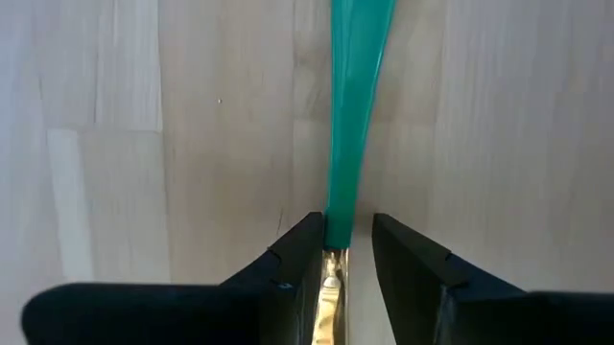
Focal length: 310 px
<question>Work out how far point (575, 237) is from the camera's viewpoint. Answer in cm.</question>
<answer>Roughly 9.9 cm</answer>
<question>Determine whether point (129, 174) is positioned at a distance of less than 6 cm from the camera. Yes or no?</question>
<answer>No</answer>
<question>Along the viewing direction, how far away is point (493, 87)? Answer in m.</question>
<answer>Roughly 0.094 m</answer>
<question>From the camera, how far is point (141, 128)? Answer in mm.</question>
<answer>Roughly 107 mm</answer>
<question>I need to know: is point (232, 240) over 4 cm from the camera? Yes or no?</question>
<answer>Yes</answer>
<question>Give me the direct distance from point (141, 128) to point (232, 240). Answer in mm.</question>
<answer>Roughly 50 mm</answer>
